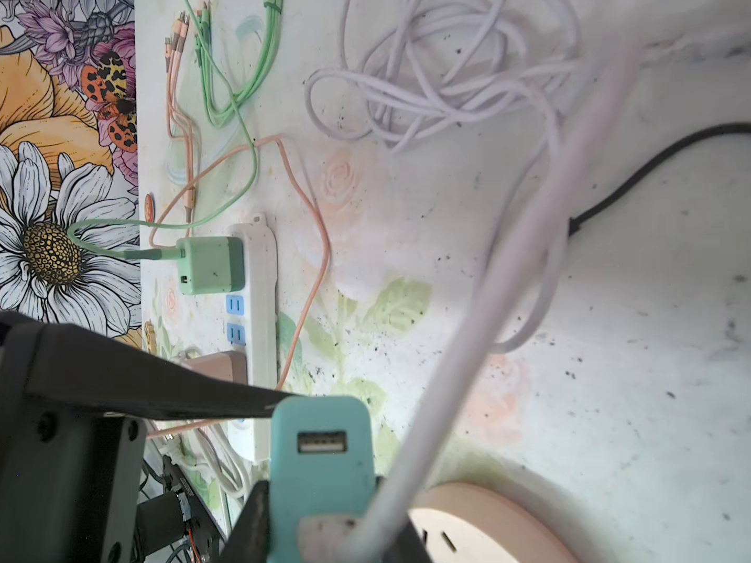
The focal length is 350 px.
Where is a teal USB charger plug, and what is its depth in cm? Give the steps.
Position in the image: (320, 429)
Edge pixels: (269, 495), (373, 495)
Apparent span = 373 − 269 = 104 px
Actual span ≈ 2.4 cm
Depth = focal length × actual span / apparent span = 350 × 2.4 / 104 = 8.1 cm
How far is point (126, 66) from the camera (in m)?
0.642
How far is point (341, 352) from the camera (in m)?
0.247
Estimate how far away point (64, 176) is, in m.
0.610
